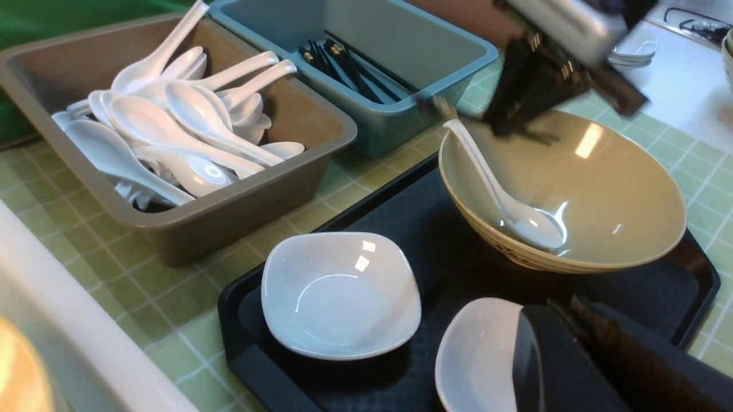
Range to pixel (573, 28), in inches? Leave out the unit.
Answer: 12.4
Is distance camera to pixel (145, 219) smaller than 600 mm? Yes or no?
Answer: Yes
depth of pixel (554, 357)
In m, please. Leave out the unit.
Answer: 0.091
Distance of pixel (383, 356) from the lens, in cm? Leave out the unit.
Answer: 41.4
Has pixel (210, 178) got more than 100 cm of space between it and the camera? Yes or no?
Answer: No
